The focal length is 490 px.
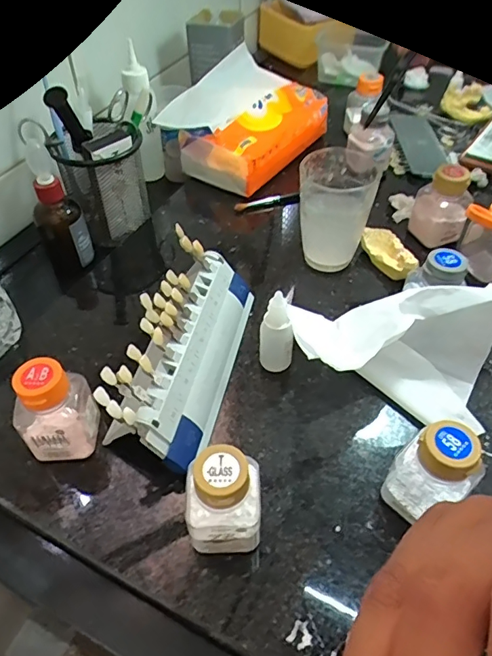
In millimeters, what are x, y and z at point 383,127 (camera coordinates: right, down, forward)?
(147, -214, 519)

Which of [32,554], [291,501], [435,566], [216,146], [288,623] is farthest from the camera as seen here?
[216,146]

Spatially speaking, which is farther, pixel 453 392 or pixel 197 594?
pixel 453 392

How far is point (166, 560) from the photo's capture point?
28.8cm

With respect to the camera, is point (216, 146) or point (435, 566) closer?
point (435, 566)

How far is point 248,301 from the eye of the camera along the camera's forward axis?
1.374 feet

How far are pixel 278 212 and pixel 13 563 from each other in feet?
1.26

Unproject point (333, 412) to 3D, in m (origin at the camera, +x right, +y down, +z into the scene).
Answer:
(0.064, 0.061, 0.355)

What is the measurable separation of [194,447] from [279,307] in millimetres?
111

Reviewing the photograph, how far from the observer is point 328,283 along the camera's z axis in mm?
443

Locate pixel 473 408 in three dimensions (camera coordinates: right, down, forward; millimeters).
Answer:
(166, 59, 355)

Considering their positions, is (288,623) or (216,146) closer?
(288,623)

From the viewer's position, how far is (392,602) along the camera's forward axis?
0.459ft

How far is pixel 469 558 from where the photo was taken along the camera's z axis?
12.8 cm

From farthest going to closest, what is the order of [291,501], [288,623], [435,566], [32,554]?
[32,554], [291,501], [288,623], [435,566]

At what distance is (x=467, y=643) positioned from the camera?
4.68 inches

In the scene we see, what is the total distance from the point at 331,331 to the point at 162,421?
142 mm

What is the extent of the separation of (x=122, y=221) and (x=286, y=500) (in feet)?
1.06

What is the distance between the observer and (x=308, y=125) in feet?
1.84

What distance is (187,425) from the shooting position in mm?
323

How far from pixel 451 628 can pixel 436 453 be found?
14.3 cm

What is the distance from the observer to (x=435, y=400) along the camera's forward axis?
0.35m

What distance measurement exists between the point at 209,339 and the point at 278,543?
0.481 ft
